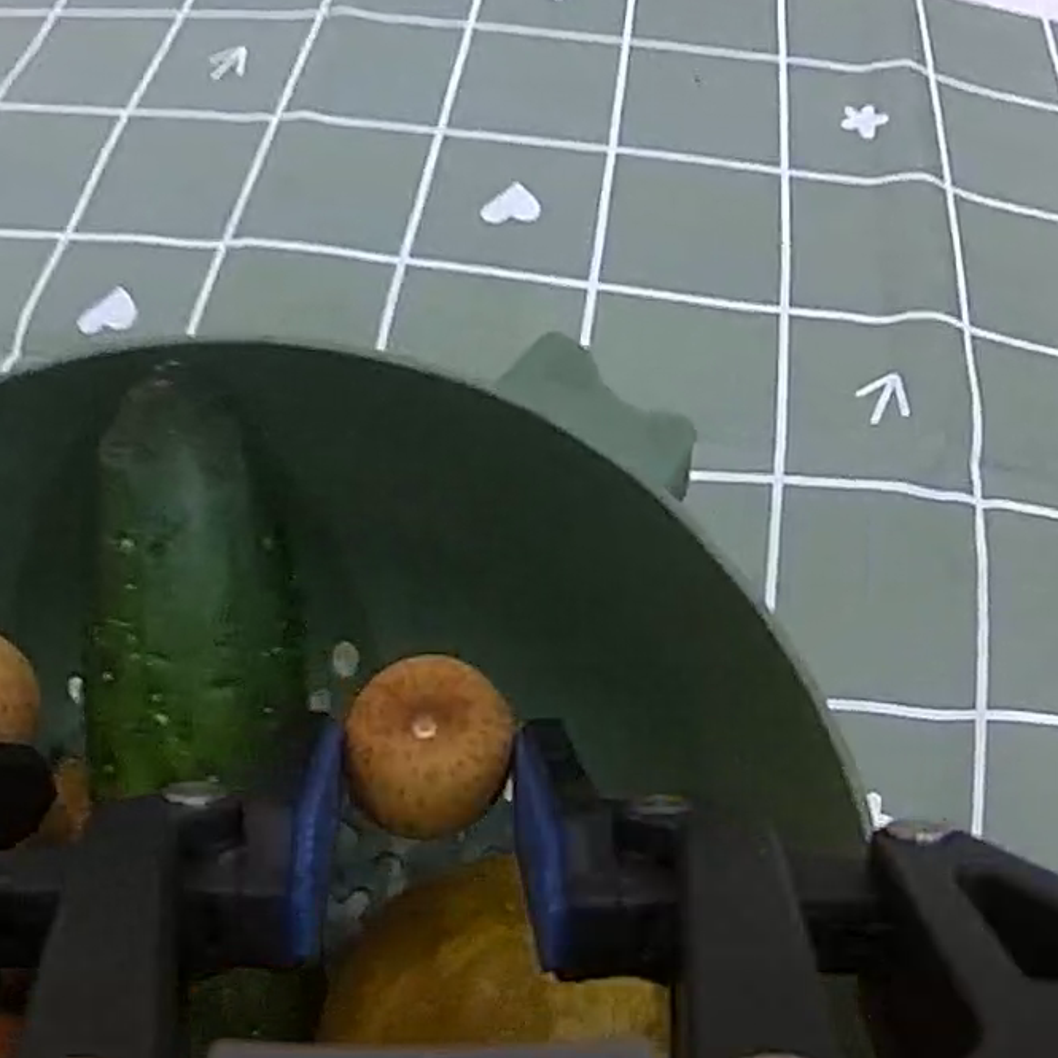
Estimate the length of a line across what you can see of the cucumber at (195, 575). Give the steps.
Physical size ≈ 3.0 cm
Opposite edges: (94, 584), (289, 567)
Size in pixels = sqrt((289 - 94)^2 + (584 - 567)^2) = 196 px
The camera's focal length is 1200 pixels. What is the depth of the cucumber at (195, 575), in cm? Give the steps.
Distance = focal length * physical size / size in pixels = 1200 * 3.0 / 196 = 18.4 cm
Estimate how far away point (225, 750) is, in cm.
17.1
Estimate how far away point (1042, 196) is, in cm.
29.9
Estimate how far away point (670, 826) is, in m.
0.102
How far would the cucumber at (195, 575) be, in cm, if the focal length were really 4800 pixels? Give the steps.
Distance = focal length * physical size / size in pixels = 4800 * 3.0 / 196 = 73.5 cm
